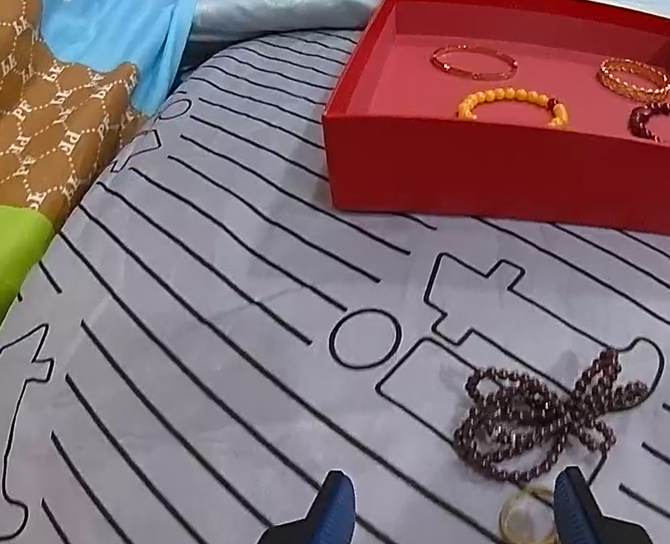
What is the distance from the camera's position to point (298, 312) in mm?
192

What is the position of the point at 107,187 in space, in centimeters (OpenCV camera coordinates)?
(-13.4, -5.2, 27.5)

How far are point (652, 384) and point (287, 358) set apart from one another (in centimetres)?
13.1

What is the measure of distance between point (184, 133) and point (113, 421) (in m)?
0.193

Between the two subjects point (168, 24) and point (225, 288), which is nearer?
point (225, 288)

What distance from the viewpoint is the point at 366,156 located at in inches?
8.05

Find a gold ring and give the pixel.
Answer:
(526,522)

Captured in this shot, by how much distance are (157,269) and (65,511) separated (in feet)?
0.358

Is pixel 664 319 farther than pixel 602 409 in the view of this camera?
Yes

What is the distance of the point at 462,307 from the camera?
18.5cm

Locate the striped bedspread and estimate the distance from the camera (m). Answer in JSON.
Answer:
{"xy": [203, 388], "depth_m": 0.174}

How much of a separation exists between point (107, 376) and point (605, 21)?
412mm

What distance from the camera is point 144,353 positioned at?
187 millimetres

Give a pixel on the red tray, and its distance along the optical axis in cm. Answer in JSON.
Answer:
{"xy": [557, 194], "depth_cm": 19.9}

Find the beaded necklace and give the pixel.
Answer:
[545,412]

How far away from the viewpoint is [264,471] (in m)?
0.150

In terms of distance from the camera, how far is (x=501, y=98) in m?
0.296

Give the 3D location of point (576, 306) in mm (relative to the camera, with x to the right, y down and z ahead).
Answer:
(92, 12, 179)

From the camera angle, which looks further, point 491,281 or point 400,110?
point 400,110

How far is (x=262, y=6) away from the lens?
1.276ft

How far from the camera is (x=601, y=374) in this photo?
0.154 meters
